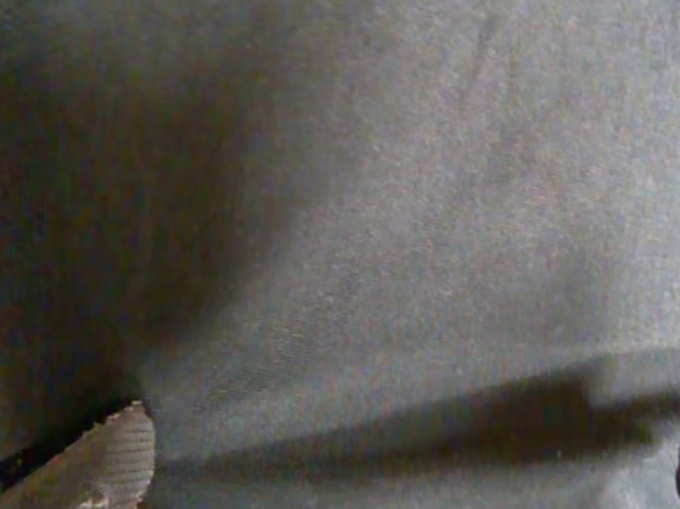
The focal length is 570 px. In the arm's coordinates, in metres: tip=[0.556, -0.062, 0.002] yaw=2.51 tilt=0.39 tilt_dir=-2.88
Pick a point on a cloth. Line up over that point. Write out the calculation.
Cloth: pixel (439, 195)
Where the gripper would land: (393, 400)
Gap right in the picture ~ 0.008 m
Gap up in the picture ~ 0.040 m
Picture right, in the arm's axes = (cos(yaw), sin(yaw)) = (cos(2.51), sin(2.51)) = (-0.807, 0.590)
Picture up, in the arm's axes = (-sin(yaw), cos(yaw)) = (-0.590, -0.807)
Move = gap right * picture right + gap up * picture up = 0.008 * (-0.807, 0.590) + 0.040 * (-0.590, -0.807) = (-0.030, -0.028) m
New position = tip + move = (0.556, -0.062) + (-0.030, -0.028) = (0.526, -0.090) m
Length of the move = sqrt((-0.030)**2 + (-0.028)**2) = 0.041 m
Already lined up (within 0.02 m)? 0.041 >= 0.02, so no
